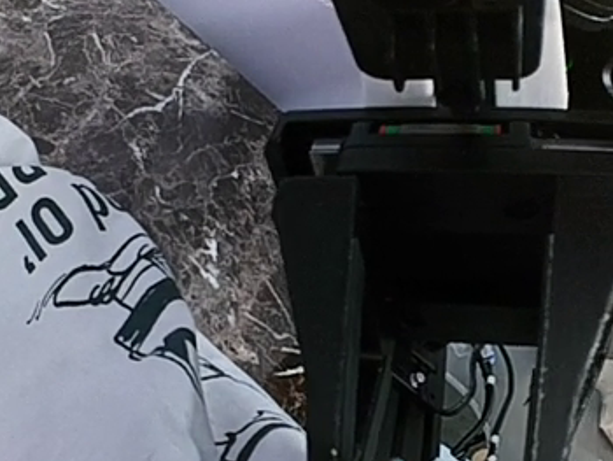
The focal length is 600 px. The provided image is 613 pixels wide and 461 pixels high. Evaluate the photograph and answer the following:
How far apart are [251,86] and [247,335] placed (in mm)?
316

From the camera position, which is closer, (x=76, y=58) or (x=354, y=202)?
(x=354, y=202)

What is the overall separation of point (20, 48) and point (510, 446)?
533mm

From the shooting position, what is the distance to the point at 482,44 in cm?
9.9

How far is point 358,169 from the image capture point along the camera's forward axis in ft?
0.445

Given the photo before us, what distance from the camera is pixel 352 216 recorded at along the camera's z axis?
0.129 meters

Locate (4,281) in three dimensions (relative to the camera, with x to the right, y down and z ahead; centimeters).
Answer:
(-13.8, 2.0, 25.0)

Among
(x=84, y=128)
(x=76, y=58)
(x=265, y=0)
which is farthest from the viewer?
(x=265, y=0)

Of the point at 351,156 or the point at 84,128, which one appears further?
the point at 84,128

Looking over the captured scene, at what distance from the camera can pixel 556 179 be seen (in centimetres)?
12.0

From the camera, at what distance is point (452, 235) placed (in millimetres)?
144

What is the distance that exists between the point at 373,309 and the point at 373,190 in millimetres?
34

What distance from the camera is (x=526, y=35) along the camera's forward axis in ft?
0.311

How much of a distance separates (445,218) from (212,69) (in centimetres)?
48.6

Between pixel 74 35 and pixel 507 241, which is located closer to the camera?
pixel 507 241

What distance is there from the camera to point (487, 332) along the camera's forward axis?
16.3 cm

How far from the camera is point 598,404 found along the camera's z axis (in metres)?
0.732

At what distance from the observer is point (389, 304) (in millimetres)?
165

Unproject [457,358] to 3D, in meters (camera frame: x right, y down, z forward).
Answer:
(0.140, 0.118, 0.537)

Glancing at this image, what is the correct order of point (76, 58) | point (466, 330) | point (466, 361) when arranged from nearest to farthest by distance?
1. point (466, 330)
2. point (76, 58)
3. point (466, 361)

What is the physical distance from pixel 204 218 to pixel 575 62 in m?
0.286

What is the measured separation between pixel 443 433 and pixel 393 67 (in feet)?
1.325

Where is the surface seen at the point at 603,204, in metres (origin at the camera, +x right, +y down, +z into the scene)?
(0.061, -0.006, 0.113)
